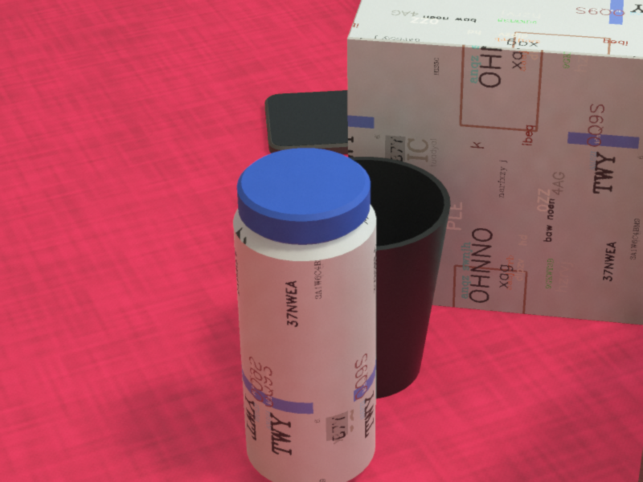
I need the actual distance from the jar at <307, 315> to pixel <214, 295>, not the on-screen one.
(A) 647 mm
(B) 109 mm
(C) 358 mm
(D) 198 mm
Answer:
D
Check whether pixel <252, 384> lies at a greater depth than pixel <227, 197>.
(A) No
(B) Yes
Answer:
A
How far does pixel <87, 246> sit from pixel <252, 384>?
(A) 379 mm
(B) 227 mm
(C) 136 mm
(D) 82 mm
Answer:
B
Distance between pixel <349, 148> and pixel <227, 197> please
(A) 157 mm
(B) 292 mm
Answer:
A
